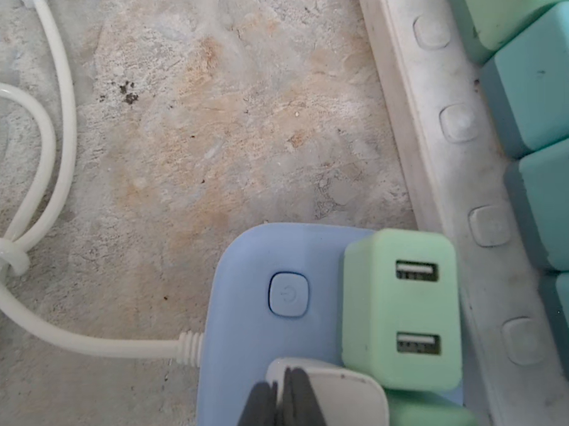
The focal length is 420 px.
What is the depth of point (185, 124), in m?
0.20
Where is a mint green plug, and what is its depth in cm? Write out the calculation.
Pixel: (401, 327)
Edges: (342, 310), (458, 310)
Span in the image = 458 - 342 = 116 px
Real span ≈ 3.4 cm
Depth = focal length * real span / span in the image = 420 * 3.4 / 116 = 12.3 cm
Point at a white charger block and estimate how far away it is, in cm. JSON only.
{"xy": [351, 398], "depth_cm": 10.3}
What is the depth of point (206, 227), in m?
0.19
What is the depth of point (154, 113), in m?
0.20
